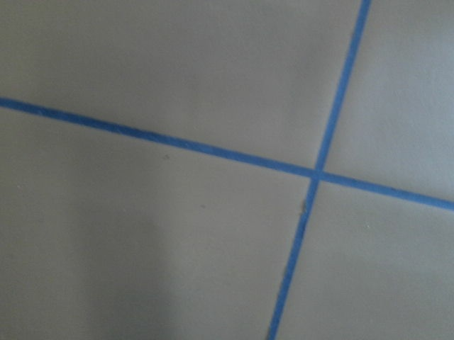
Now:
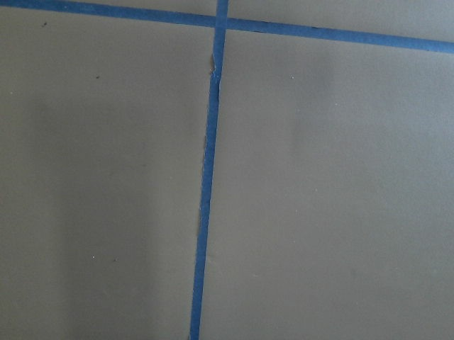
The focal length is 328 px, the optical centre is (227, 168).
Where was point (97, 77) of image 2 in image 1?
[203, 206]
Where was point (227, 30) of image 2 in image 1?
[320, 181]
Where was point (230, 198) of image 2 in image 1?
[298, 320]
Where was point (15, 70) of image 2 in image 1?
[132, 191]
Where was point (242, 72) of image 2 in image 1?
[327, 217]
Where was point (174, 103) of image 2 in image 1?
[265, 236]
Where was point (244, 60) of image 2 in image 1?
[330, 208]
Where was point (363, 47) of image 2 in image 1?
[430, 209]
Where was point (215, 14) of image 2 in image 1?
[313, 167]
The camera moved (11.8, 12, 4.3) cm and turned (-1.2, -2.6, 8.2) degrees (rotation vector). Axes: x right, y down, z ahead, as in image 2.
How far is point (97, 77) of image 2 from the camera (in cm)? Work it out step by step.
In image 1: (203, 206)
Lens distortion: small
Without the rotation = (203, 206) rotated by (1.2, 2.6, -8.2) degrees = (223, 201)
Parallax in x = 223 - 97 = 126 px
Pixels from centre = 223 - 227 = -4 px
Depth = (focal length * move right - pixels from centre * move ahead) / parallax = (328 * 11.8 - (-4) * 4.3) / 126 = (3870.4 - (-17.2)) / 126 = 3887.6 / 126 = 30.9 cm
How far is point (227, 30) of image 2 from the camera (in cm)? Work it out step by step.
In image 1: (320, 181)
Lens distortion: small
Without the rotation = (320, 181) rotated by (1.2, 2.6, -8.2) degrees = (337, 160)
Parallax in y = 160 - 30 = 130 px
Pixels from centre = 160 - 168 = -8 px
Depth = (focal length * move down - pixels from centre * move ahead) / parallax = (328 * 12 - (-8) * 4.3) / 130 = (3936 - (-34.4)) / 130 = 3970.4 / 130 = 30.5 cm
